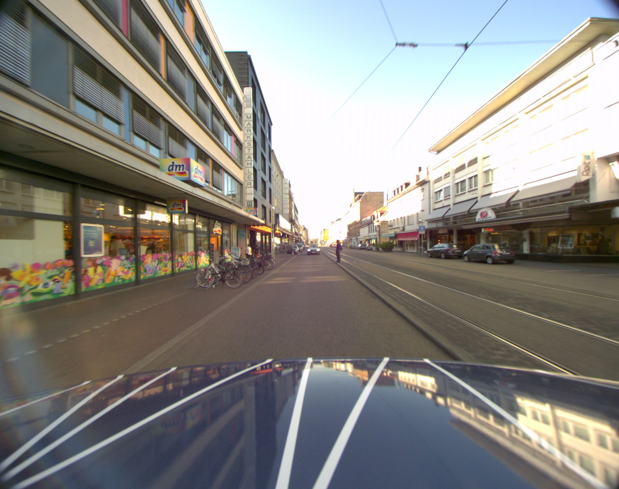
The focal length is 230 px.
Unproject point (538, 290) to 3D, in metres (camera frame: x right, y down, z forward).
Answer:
(7.62, 1.53, 7.49)

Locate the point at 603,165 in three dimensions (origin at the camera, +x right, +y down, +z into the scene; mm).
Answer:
(17257, -4610, 13226)

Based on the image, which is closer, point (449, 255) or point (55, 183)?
point (55, 183)

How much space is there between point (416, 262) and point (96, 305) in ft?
64.6

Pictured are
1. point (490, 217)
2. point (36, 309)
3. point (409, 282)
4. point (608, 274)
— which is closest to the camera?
point (36, 309)

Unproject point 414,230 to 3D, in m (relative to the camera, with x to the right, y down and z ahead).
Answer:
(15.45, -1.98, 33.27)

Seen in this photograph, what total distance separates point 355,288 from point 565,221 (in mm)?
16874

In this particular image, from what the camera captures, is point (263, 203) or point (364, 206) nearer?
point (263, 203)

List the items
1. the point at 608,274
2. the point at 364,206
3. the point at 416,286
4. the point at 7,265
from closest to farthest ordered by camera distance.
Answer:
the point at 7,265 < the point at 416,286 < the point at 608,274 < the point at 364,206

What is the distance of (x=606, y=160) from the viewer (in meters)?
13.1

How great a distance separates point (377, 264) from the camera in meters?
16.5

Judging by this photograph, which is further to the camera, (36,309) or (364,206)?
(364,206)

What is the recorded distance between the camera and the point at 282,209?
1879 inches

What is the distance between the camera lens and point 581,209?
1307cm

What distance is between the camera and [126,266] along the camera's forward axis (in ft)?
25.8

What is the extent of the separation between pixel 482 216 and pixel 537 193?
4.60 meters

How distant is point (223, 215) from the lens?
14308mm

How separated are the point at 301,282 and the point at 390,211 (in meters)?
43.0

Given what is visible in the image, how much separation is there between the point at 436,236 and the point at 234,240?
26895mm

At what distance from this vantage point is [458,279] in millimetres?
9462

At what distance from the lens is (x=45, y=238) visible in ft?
18.3

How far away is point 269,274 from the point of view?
1281 centimetres

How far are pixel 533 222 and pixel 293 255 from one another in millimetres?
24165
